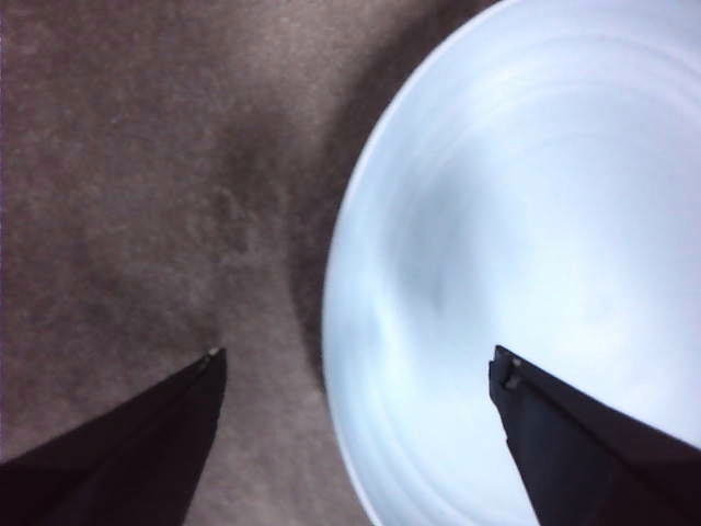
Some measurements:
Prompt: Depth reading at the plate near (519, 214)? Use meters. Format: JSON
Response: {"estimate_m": 0.161}

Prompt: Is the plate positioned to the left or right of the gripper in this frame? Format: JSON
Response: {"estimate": "right"}

